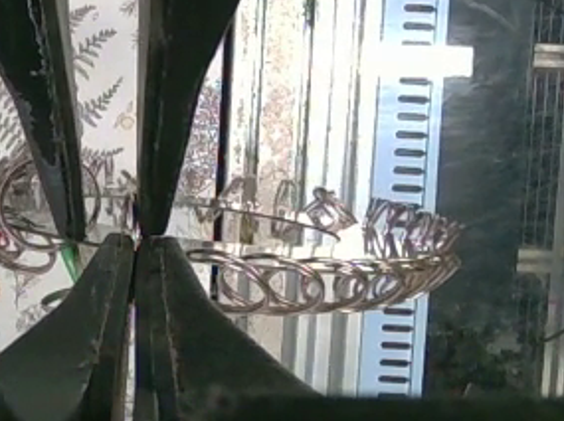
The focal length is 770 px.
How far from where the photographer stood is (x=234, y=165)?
0.476 m

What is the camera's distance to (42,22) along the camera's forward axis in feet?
0.345

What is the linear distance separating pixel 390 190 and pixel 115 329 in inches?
16.06

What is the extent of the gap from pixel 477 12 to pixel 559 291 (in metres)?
0.180

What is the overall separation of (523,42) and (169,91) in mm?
415

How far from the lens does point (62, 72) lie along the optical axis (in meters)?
0.115

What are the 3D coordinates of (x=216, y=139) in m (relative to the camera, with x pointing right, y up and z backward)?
(-0.041, 0.044, -0.474)

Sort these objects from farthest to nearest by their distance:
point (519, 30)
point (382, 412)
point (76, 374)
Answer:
point (519, 30) > point (76, 374) > point (382, 412)

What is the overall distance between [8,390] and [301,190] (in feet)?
1.361

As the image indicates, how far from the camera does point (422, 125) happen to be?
1.603 feet

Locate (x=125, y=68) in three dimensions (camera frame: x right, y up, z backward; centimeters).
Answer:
(-9.5, 8.7, -45.8)

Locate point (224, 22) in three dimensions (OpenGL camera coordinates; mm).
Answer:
(-8, 27, -111)

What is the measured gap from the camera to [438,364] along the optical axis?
1.672 ft

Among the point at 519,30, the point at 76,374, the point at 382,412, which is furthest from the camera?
the point at 519,30

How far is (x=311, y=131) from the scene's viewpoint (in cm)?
48.0

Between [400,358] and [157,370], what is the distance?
439 mm

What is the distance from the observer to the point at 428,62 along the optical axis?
0.484 meters

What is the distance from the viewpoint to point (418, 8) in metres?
0.480

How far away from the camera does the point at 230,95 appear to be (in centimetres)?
47.1

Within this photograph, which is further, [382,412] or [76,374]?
[76,374]

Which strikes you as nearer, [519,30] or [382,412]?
[382,412]

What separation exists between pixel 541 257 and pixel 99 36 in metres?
0.304
